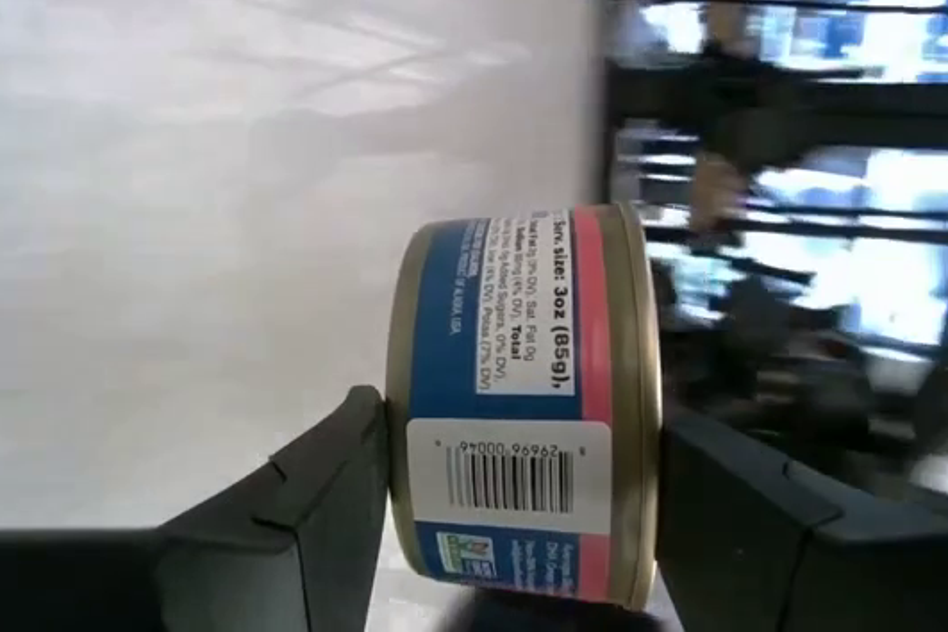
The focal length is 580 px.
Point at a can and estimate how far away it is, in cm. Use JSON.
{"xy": [523, 352], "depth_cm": 9.0}
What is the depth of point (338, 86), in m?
0.228
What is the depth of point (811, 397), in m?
0.341
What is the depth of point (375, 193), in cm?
25.7
